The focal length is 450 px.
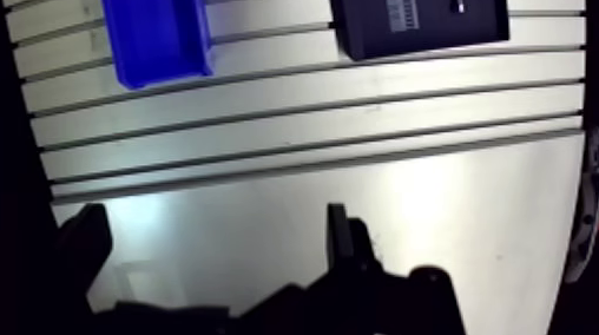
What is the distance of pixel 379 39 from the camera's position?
52.6 cm

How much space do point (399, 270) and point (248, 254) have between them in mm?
224

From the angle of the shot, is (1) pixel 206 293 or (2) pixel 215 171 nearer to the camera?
(2) pixel 215 171

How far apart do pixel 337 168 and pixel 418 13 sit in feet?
0.726

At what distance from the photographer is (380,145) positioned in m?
0.588

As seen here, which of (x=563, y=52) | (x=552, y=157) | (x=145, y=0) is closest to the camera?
(x=145, y=0)

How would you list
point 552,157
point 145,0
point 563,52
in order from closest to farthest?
point 145,0
point 563,52
point 552,157

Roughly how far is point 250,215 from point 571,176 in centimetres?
49.3

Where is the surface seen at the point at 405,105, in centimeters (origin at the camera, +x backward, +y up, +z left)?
(-56.7, 7.9, -13.5)

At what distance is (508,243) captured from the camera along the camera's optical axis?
2.141 ft

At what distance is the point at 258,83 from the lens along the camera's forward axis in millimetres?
544

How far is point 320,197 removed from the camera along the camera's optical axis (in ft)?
1.958

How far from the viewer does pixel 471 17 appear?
520 millimetres

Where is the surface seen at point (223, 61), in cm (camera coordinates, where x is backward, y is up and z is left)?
(-53.1, 12.7, 9.2)

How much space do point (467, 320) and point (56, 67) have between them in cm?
74.3

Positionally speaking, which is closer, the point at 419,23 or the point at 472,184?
the point at 419,23

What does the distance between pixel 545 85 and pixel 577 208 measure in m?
0.235

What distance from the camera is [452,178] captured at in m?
0.603

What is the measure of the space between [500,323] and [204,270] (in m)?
0.520

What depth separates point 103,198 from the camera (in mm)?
573

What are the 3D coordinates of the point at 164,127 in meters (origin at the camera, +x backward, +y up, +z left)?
(-0.562, 0.050, 0.173)

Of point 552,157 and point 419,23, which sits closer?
point 419,23

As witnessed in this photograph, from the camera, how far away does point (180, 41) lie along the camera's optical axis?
1.684 ft
